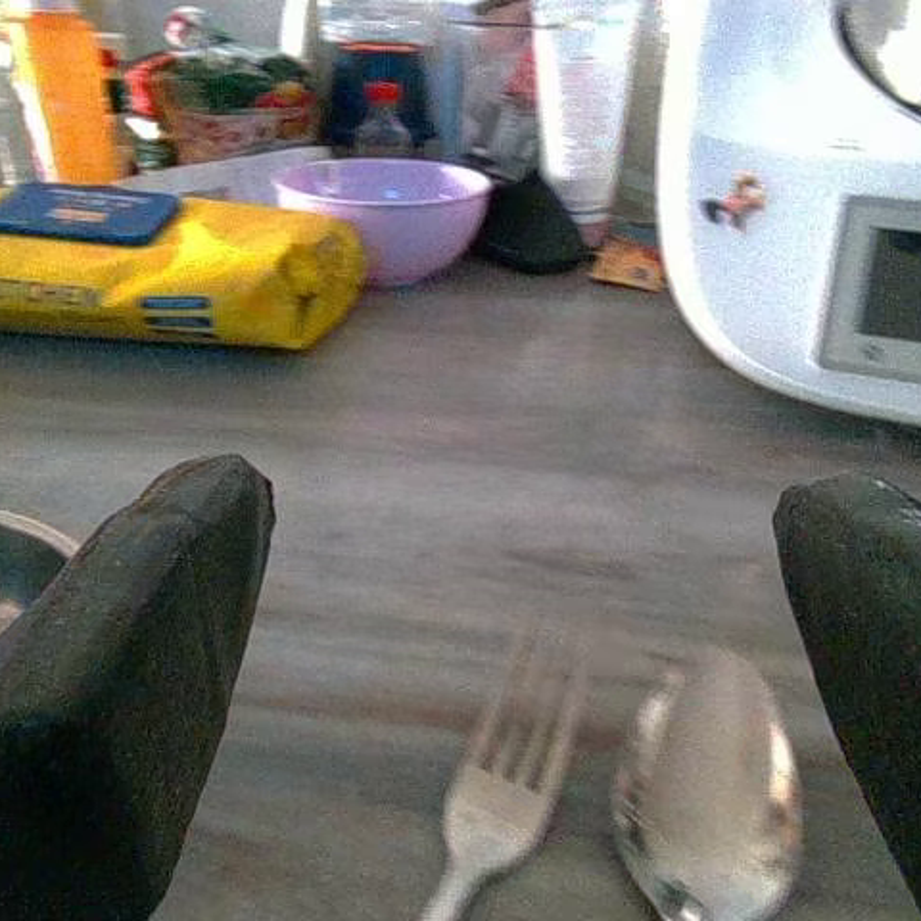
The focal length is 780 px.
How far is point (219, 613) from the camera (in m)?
0.08
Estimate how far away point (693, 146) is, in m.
0.38
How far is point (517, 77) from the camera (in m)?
0.56
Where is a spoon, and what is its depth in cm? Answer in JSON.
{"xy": [705, 801], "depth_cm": 17.4}
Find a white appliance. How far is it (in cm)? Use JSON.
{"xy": [885, 288], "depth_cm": 33.7}
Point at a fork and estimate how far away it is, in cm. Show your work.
Pixel: (513, 766)
Endpoints: (458, 766), (556, 802)
Size in pixels = sqrt((556 - 458)**2 + (802 - 766)**2) = 104 px
Real size ~ 2.5 cm
Depth = focal length * real size / size in pixels = 780 * 2.5 / 104 = 18.8 cm
